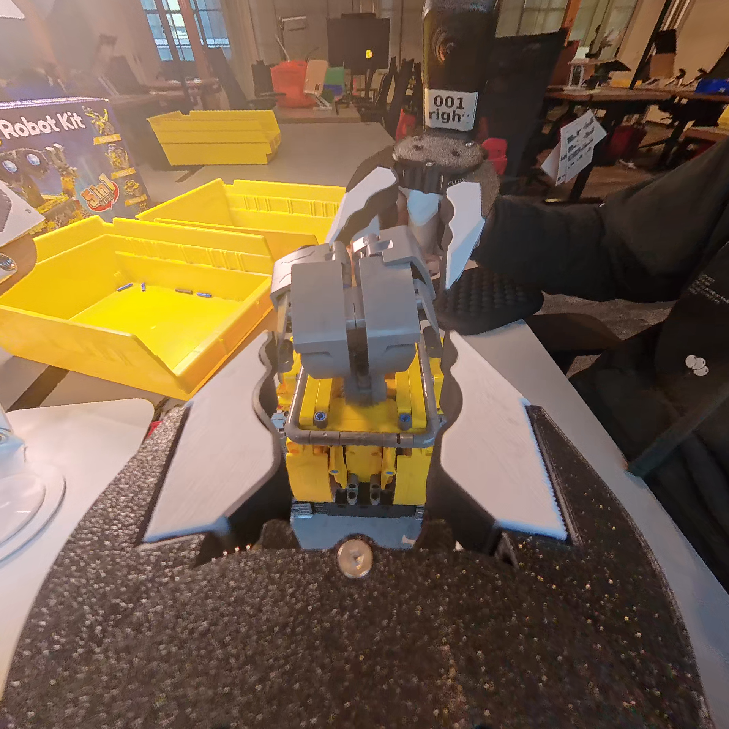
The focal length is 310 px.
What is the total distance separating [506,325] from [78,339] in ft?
1.584

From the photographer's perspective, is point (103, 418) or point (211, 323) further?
point (211, 323)

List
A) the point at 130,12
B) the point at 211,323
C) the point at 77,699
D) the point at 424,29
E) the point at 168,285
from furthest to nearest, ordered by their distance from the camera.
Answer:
1. the point at 130,12
2. the point at 168,285
3. the point at 211,323
4. the point at 424,29
5. the point at 77,699

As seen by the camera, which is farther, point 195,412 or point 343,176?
point 343,176

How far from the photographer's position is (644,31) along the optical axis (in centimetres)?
405.2

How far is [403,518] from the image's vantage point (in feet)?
0.797

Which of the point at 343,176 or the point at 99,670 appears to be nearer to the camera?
the point at 99,670

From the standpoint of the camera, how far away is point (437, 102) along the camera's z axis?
232 millimetres

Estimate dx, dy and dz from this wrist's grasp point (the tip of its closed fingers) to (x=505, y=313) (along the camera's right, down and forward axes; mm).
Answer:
(192, -55, 263)

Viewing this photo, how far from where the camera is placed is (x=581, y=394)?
338mm

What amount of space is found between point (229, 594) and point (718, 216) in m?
0.444

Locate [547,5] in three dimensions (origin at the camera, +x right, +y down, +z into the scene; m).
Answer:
(2.666, -5.218, 4.451)

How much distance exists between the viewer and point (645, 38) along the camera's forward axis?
13.240 ft

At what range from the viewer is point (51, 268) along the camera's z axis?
40.4 centimetres

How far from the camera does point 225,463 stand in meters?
0.073

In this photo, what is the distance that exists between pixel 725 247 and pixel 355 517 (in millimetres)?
374

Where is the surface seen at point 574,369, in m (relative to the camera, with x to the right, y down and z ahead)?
(0.526, 0.013, 0.766)

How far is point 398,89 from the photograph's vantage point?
2784mm

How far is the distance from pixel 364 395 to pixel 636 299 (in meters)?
0.409

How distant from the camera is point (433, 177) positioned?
23.7 cm

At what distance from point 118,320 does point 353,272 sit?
43.8 cm

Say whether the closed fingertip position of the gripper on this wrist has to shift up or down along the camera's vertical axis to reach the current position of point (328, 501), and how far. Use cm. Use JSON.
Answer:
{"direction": "down", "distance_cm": 11.2}

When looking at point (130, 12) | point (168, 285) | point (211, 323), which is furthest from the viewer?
point (130, 12)

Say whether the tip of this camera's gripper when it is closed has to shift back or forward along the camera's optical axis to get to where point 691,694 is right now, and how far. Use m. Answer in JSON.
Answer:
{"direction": "back", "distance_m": 0.111}

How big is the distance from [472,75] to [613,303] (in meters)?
2.020

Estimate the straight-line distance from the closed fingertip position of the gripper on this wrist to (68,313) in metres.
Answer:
0.504

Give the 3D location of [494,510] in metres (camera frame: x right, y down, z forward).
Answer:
(0.027, 0.030, 0.064)
